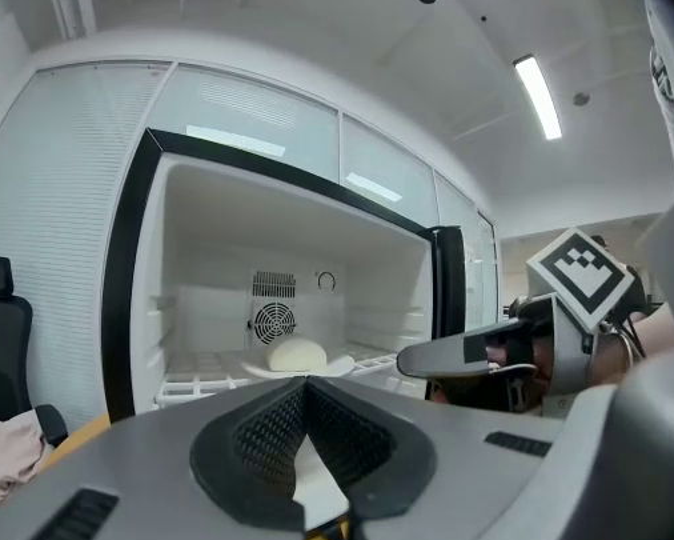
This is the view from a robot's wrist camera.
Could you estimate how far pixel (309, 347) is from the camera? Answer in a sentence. Pixel (309, 347) is at a depth of 0.23m.
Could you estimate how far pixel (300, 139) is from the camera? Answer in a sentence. Pixel (300, 139) is at a depth of 1.01m.
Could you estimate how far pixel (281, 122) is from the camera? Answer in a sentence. Pixel (281, 122) is at a depth of 0.96m.
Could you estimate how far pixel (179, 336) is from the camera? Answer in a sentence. Pixel (179, 336) is at a depth of 0.24m.
